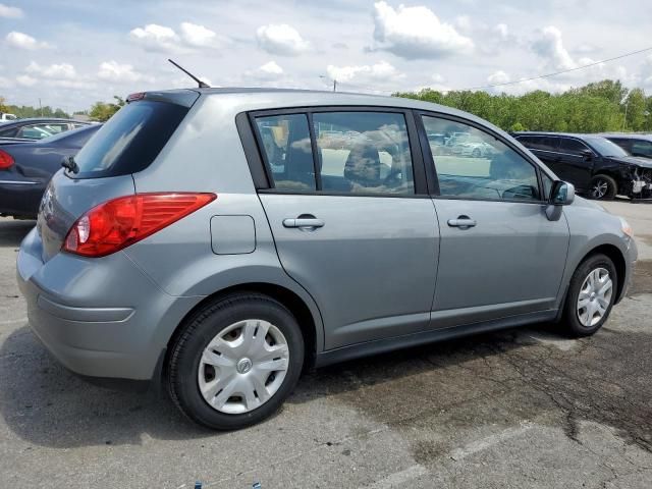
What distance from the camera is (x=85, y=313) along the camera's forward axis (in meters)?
2.49

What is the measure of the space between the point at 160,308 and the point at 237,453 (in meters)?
0.77

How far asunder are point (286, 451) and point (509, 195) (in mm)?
2181

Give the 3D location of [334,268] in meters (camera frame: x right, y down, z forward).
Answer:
(0.04, 0.12, 3.01)

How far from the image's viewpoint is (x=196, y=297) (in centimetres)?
262

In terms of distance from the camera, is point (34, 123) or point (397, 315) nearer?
point (397, 315)

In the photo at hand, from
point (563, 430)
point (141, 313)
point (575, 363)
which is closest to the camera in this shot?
point (141, 313)

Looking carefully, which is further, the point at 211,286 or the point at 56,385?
the point at 56,385

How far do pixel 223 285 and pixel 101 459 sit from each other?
946mm

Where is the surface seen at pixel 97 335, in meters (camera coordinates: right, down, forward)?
(-0.99, 0.40, 2.53)

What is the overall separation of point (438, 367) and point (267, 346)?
140 cm

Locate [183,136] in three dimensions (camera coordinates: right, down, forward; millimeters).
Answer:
(-663, -506, 2715)

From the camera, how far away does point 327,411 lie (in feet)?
10.3

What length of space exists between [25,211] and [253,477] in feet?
17.3

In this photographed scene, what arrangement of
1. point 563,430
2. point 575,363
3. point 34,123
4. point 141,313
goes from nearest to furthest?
point 141,313
point 563,430
point 575,363
point 34,123

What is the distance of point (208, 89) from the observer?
303 cm

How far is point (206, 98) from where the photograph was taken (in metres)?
2.83

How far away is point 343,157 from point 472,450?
1629mm

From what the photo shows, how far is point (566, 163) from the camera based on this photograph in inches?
613

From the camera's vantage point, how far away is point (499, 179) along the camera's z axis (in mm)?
3803

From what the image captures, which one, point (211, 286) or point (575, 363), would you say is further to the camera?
point (575, 363)

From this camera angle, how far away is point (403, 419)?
3080 mm

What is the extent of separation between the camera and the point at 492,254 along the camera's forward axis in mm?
3602
